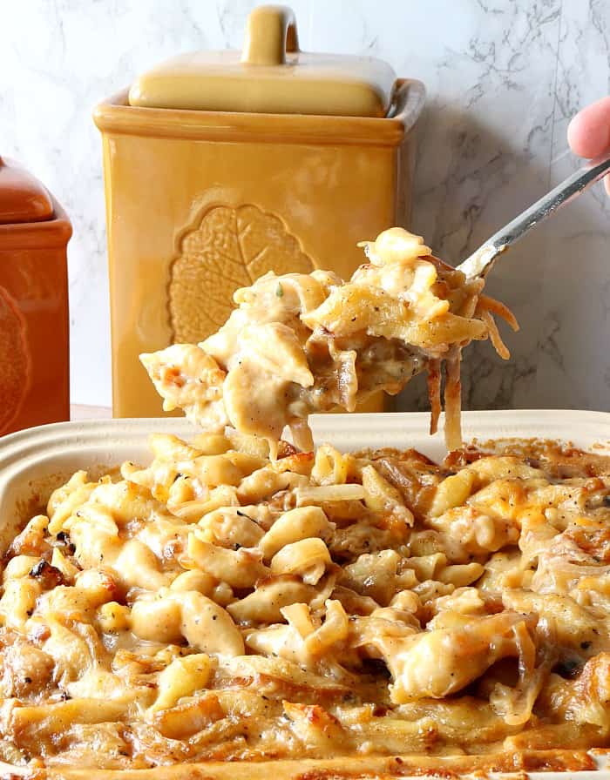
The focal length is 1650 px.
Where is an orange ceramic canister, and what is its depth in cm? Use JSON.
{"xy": [244, 184], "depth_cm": 79.3}
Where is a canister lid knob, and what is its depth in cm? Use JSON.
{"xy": [269, 36], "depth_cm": 79.1}
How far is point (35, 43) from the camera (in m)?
0.944
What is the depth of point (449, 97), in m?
0.892
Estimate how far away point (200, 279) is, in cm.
81.4
